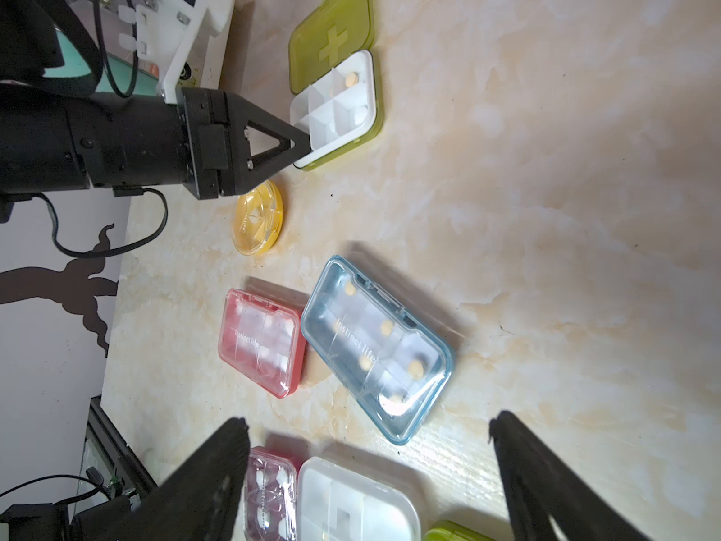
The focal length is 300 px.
The scene depth at the blue pillbox seen at (x=376, y=346) is 20.6 centimeters.
For the surface at (x=189, y=445) versus the surface at (x=595, y=74), the deeper object is the surface at (x=189, y=445).
The photo places the surface at (x=62, y=441) at a depth of 62.2 centimeters.
The range from the camera to the surface at (x=28, y=420) is 58.6 centimeters.
In camera coordinates, the surface at (x=483, y=210) has a depth of 18.8 centimeters.
Taking depth into account, the surface at (x=57, y=403) and the blue pillbox seen at (x=376, y=346) are 74.0 centimeters apart.
